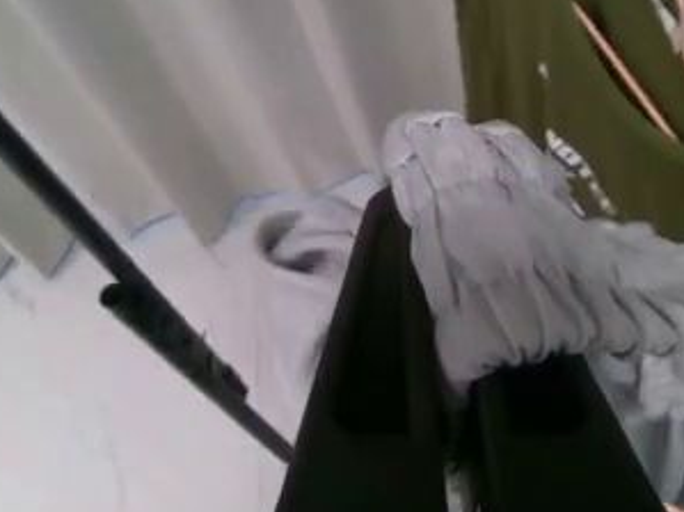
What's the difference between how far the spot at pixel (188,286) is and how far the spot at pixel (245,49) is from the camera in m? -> About 0.31 m further away.
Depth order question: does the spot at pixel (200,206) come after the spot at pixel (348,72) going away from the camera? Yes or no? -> yes
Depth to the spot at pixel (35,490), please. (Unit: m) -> About 1.43 m.
